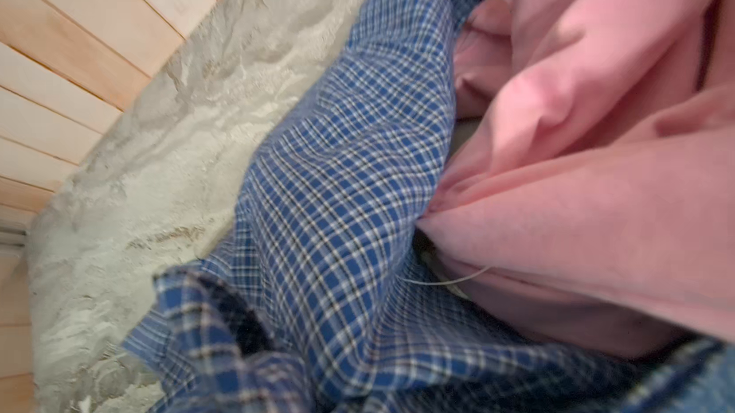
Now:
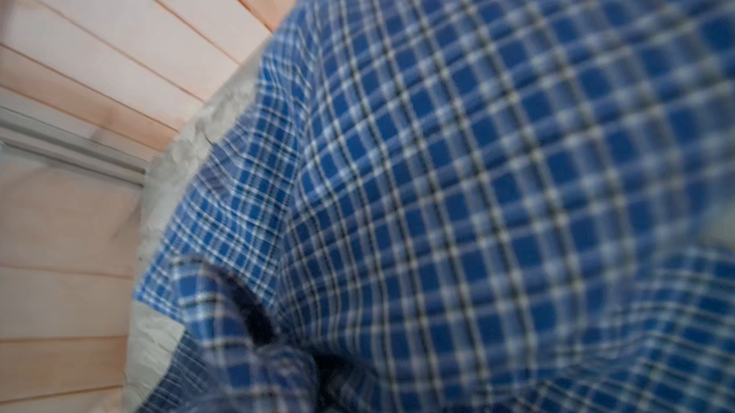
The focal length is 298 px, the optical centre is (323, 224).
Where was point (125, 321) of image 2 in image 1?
[29, 361]
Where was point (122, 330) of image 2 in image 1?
[26, 369]
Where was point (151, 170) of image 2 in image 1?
[32, 225]
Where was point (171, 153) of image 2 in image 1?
[52, 206]
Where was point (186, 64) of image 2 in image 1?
[58, 138]
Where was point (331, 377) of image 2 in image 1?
moved
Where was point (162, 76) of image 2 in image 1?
[37, 149]
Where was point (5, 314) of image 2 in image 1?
out of view
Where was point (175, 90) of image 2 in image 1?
[49, 158]
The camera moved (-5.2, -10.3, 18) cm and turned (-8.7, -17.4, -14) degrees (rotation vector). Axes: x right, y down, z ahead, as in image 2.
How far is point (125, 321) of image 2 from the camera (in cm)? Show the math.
In image 1: (29, 361)
Lens distortion: small, but non-square pixels can throw off triangulation
Estimated depth ~ 39.7 cm
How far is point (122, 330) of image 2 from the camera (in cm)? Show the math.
In image 1: (26, 369)
Lens distortion: small, but non-square pixels can throw off triangulation
Estimated depth ~ 39.1 cm
